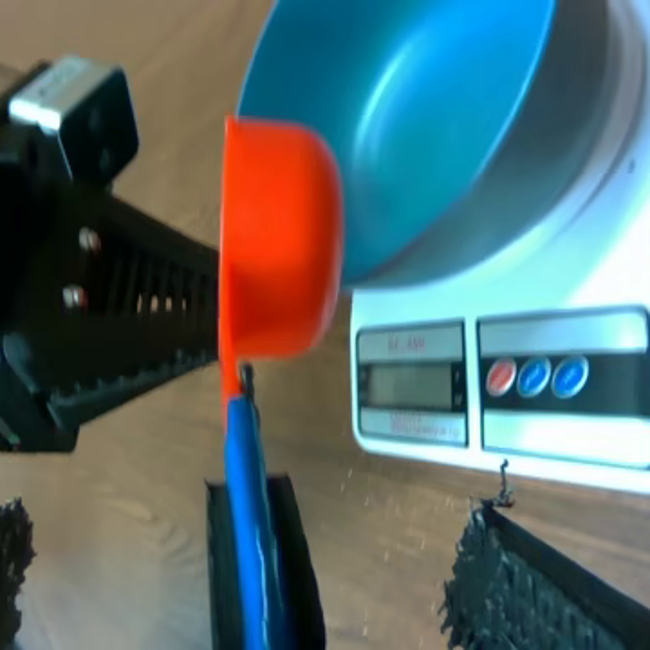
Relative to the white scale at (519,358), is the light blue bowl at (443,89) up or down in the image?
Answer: Up.
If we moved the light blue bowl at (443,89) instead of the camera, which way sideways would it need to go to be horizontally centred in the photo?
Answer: Left.
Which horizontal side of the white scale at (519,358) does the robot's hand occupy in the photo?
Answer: Left.
